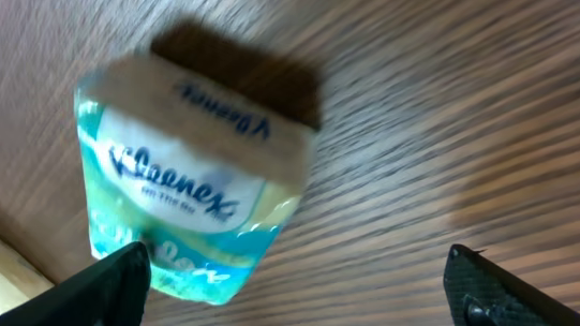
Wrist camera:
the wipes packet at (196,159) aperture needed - 0.05 m
